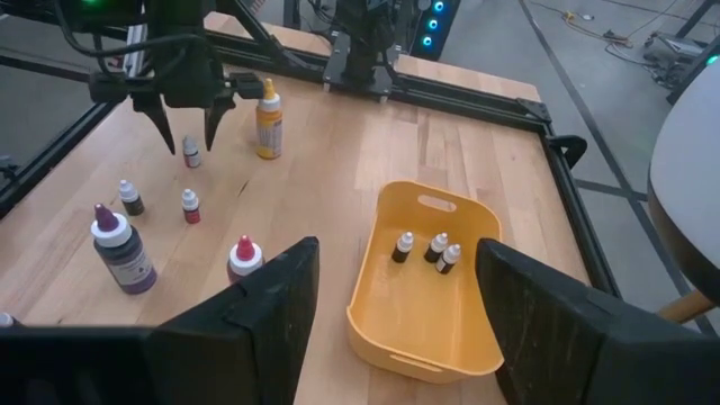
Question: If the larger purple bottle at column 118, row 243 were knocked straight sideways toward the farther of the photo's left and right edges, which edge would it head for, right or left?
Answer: right

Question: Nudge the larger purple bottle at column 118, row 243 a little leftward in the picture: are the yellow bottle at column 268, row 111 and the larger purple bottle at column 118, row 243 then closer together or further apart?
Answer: further apart

